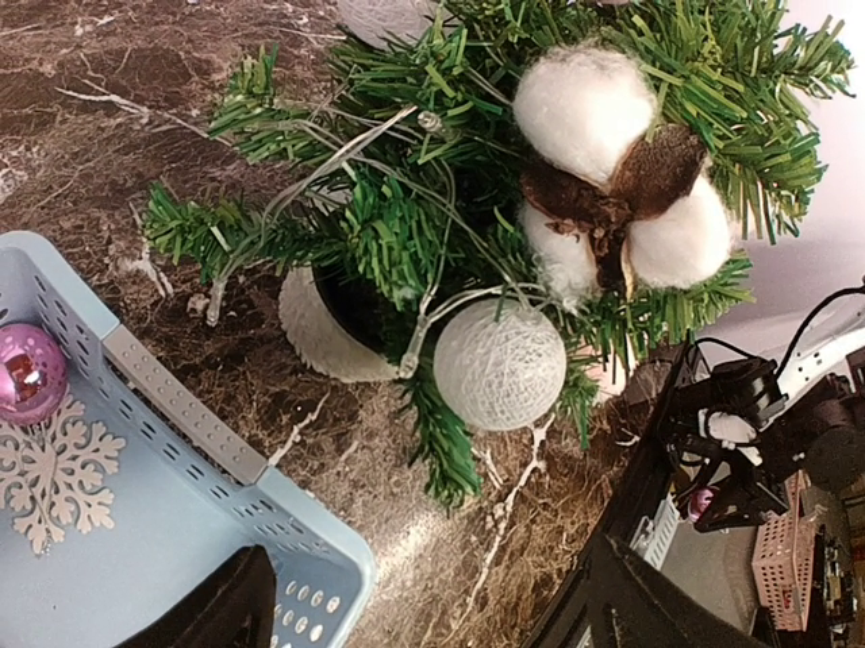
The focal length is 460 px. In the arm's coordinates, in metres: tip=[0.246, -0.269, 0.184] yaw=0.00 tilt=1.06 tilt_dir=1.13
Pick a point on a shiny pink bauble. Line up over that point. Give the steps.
Shiny pink bauble: at (34, 378)
Spot straight below the gripper: (238, 551)
Gap right in the picture ≈ -0.117 m
Gap up in the picture ≈ 0.059 m
Picture right, in the arm's axes = (cos(yaw), sin(yaw)) = (cos(0.00), sin(0.00)) = (1.000, 0.000)
Picture up, in the arm's axes = (-sin(yaw), cos(yaw)) = (0.000, 1.000)
Move = gap right × picture right + gap up × picture up = -0.117 × (1.000, 0.000) + 0.059 × (0.000, 1.000) = (-0.117, 0.059) m
New position = tip + move = (0.246, -0.269) + (-0.117, 0.059) = (0.129, -0.210) m
Distance to move = √((-0.117)² + 0.059²) = 0.131 m
Lined up before the move (within 0.02 m)? 0.131 ≥ 0.02, so no
